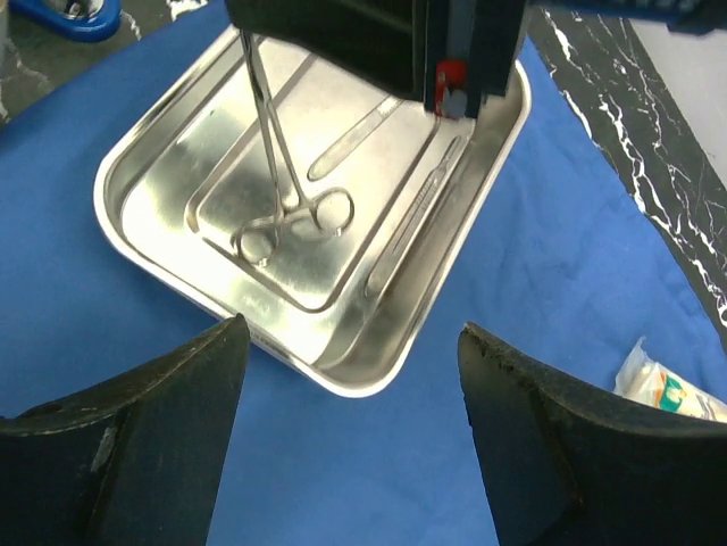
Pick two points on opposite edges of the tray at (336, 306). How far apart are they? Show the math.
Physical size ~ 16.3 cm
Edge pixels: (163, 96), (461, 246)
Size in the image = sqrt((461 - 163)**2 + (246 - 96)**2) = 334 px
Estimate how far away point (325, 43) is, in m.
0.142
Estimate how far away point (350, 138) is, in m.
0.273
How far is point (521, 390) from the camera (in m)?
0.092
